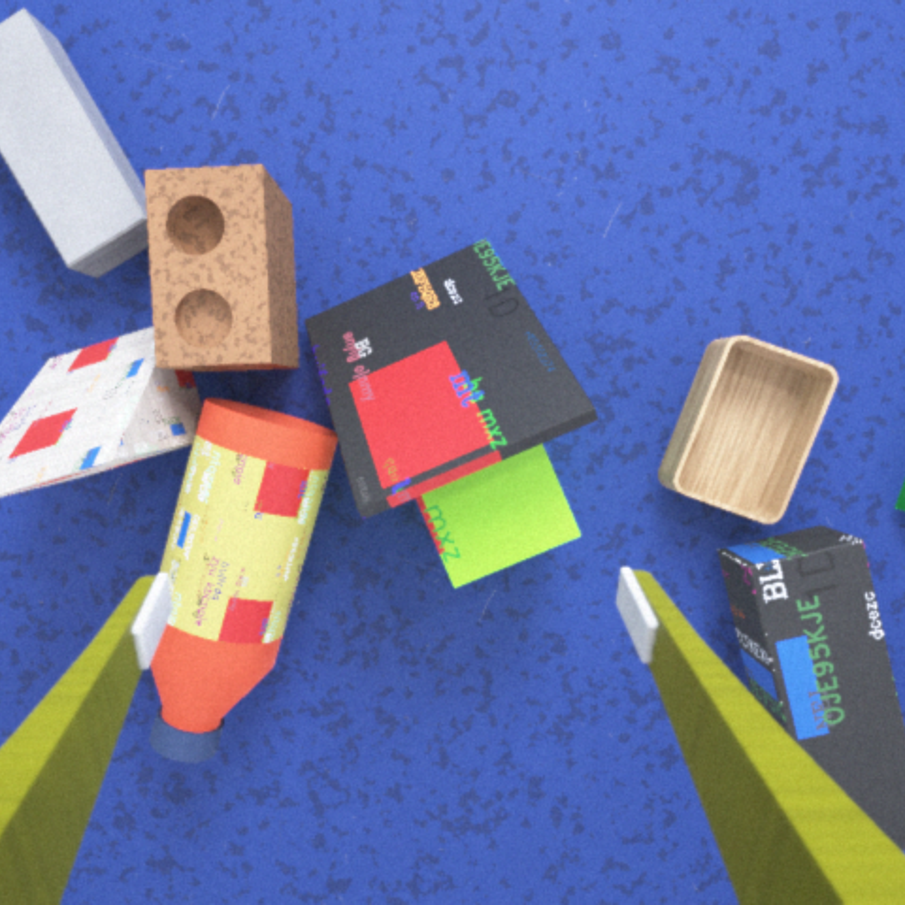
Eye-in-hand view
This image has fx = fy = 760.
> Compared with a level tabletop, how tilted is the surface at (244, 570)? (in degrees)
21
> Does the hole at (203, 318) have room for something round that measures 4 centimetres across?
no
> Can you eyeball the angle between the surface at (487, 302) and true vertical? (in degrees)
44
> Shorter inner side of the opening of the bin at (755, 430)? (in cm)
5
